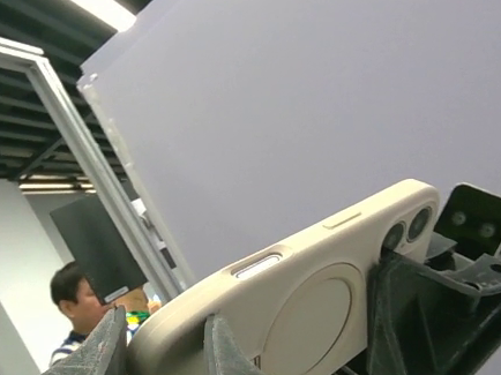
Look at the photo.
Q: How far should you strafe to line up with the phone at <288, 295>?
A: Right 38 mm.
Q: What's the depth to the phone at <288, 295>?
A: 159 mm.
